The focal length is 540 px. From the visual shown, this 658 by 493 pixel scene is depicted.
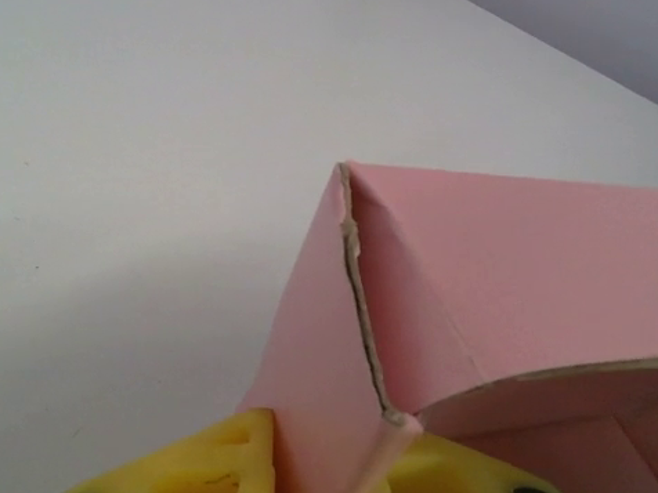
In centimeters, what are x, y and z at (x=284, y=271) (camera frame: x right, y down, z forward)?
(-1.7, 0.9, 20.4)

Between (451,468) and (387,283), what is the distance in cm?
2.5

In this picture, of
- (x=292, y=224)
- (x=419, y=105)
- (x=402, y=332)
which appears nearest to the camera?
(x=402, y=332)

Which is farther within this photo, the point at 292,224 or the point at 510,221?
the point at 292,224

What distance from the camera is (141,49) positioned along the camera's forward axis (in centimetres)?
28.8

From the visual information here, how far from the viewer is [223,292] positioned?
18.5 cm

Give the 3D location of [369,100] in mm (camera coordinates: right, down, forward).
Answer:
(25, -92, 341)

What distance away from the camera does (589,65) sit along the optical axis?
61.2 cm

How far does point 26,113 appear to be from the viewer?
0.706 ft

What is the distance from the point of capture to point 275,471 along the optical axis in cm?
7.3

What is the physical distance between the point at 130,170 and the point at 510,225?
169 millimetres

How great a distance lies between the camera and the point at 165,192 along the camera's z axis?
212 millimetres

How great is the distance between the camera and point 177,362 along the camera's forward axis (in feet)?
0.52

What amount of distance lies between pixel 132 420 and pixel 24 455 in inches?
1.05

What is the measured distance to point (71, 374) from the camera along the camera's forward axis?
0.14m

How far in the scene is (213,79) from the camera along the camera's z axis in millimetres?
291

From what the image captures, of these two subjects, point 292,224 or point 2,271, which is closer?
point 2,271

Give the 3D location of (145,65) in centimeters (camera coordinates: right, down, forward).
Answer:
(-9.7, -9.6, 27.7)

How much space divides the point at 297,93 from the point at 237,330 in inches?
7.12

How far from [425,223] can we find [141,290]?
4.73 inches

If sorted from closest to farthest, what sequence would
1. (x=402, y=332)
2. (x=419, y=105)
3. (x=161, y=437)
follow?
(x=402, y=332), (x=161, y=437), (x=419, y=105)

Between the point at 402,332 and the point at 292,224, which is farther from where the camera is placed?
the point at 292,224

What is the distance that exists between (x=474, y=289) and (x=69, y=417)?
0.11 metres
